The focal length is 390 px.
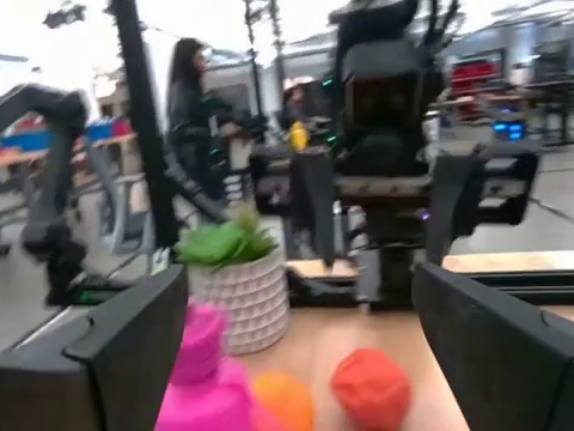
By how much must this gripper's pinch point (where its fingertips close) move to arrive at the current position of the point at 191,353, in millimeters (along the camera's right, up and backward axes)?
(-64, -67, -126)

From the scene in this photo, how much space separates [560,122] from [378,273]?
19.783 feet

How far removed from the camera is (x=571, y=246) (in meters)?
2.604

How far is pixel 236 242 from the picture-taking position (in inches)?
19.56

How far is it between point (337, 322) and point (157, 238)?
0.314 meters

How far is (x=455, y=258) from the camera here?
2.370 feet

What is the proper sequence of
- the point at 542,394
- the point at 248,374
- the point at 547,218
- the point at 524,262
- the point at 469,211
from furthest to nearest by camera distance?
1. the point at 547,218
2. the point at 524,262
3. the point at 248,374
4. the point at 469,211
5. the point at 542,394

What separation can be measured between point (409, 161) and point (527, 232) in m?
3.134

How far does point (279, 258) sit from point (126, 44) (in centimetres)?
37.3

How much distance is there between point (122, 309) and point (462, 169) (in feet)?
0.727

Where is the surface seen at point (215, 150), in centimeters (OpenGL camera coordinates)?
(-36.7, 33.5, -198.0)

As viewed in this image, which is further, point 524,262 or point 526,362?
point 524,262

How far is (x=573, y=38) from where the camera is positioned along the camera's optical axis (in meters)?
5.060

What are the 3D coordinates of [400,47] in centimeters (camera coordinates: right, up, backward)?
(7.6, 11.3, -26.3)

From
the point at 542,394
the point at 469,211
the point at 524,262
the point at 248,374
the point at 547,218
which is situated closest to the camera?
the point at 542,394

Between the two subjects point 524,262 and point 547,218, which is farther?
point 547,218

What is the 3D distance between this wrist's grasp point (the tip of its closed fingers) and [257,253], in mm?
406

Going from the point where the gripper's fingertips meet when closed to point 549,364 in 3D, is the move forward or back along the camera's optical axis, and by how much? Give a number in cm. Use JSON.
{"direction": "back", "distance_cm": 4.5}

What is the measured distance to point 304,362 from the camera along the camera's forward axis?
487 millimetres

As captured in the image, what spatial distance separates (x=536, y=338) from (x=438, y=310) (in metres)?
0.029

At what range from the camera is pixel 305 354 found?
50.0cm

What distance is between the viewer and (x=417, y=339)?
1.665 feet

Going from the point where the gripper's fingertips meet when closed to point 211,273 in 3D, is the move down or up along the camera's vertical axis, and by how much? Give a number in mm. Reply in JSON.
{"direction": "down", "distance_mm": 55}

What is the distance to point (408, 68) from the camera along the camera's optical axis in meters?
0.244

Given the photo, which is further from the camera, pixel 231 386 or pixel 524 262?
pixel 524 262

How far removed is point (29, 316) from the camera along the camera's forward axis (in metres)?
2.538

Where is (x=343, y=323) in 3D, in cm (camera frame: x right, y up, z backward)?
(8.1, -15.5, -56.1)
